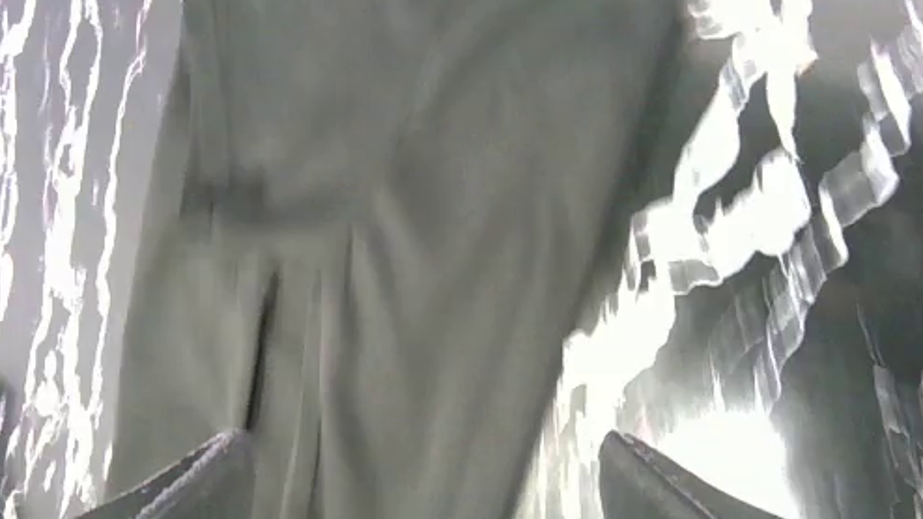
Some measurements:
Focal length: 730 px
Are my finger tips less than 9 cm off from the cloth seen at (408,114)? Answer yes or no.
no
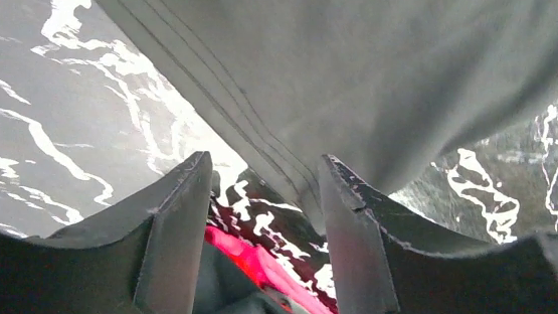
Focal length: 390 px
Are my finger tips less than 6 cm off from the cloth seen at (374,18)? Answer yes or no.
no
